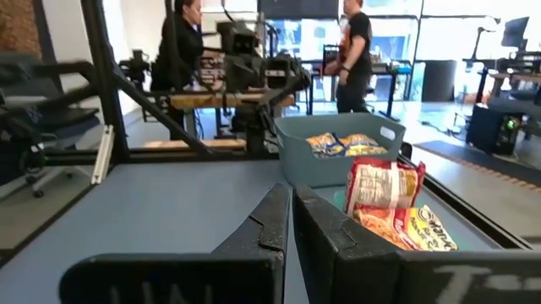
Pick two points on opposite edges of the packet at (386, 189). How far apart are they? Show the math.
Actual span ≈ 10.1 cm
Endpoints: (347, 185), (418, 193)
Span in pixels = √((418 − 347)² + (193 − 185)²) = 71 px
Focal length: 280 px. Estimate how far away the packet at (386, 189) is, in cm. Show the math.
Distance = focal length × actual span ÷ span in pixels = 280 × 10.1 ÷ 71 = 39.8 cm
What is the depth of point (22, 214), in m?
0.544
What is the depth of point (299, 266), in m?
0.377
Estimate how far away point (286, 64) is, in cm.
56.5
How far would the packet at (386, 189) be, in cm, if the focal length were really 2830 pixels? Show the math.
Distance = focal length × actual span ÷ span in pixels = 2830 × 10.1 ÷ 71 = 402.6 cm
